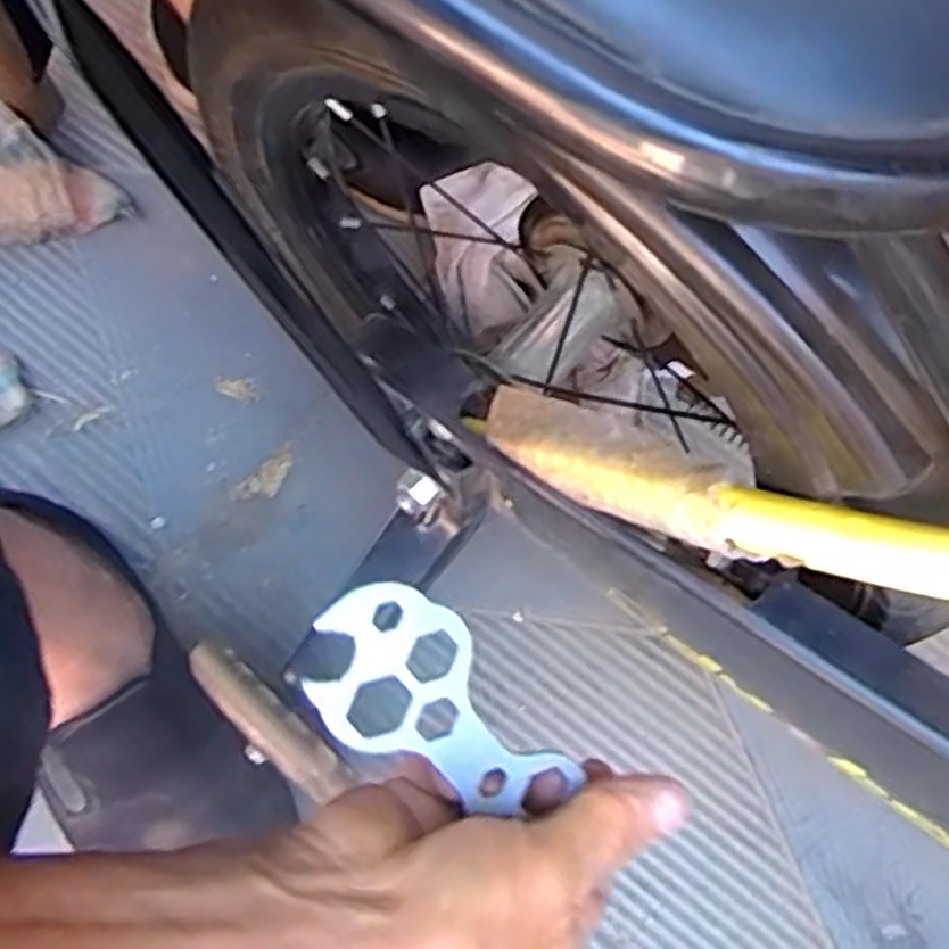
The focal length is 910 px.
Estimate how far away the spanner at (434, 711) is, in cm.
25.4
